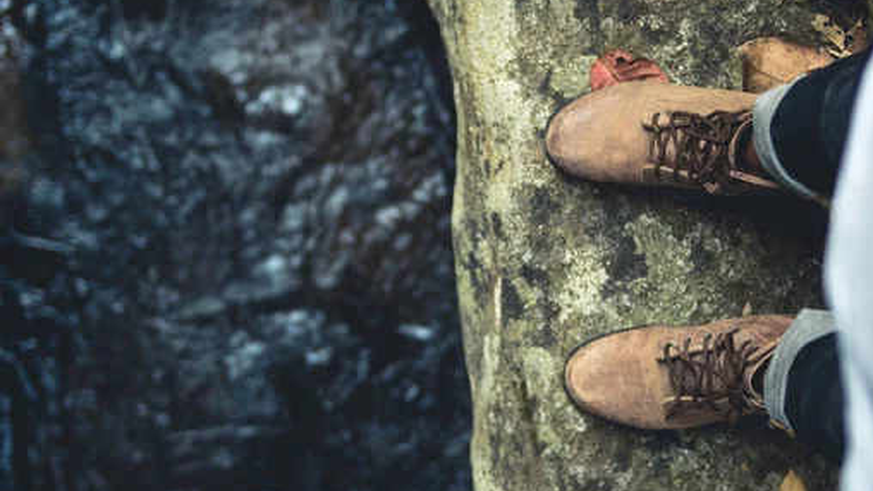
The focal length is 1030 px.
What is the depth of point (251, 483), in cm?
144.2
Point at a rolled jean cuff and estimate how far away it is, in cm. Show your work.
Location: (787, 357)
Edge pixels: (767, 412), (815, 311)
Apparent size = sqrt((815 - 767)**2 + (412 - 311)**2) = 112 px
Real size ~ 10.4 cm
Depth = focal length * real size / apparent size = 1030 * 10.4 / 112 = 95.6 cm
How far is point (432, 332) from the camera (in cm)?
149.9
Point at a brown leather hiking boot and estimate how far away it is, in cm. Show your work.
Location: (659, 138)
Edge pixels: (549, 127), (779, 186)
Apparent size = sqrt((779 - 549)**2 + (186 - 127)**2) = 237 px
Real size ~ 25.5 cm
Depth = focal length * real size / apparent size = 1030 * 25.5 / 237 = 110.8 cm
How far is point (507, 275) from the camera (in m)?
1.21
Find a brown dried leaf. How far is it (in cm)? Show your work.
Location: (777, 62)
Edge pixels: (743, 67), (830, 55)
Apparent size = sqrt((830 - 743)**2 + (67 - 55)**2) = 88 px
Real size ~ 10.2 cm
Depth = focal length * real size / apparent size = 1030 * 10.2 / 88 = 119.4 cm
